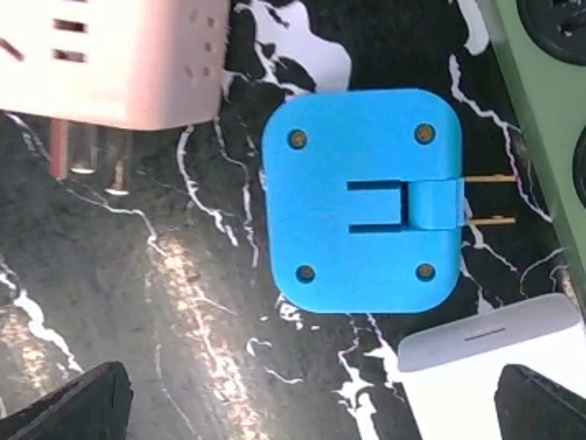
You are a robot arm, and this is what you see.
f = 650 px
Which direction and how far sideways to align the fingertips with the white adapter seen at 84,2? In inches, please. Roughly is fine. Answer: 2 inches to the left.
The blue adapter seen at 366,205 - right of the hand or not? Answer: Yes.
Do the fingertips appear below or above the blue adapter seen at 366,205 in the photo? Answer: Below.
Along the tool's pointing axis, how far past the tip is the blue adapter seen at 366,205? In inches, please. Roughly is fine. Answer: Around 2 inches.
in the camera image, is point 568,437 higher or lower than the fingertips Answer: Lower.
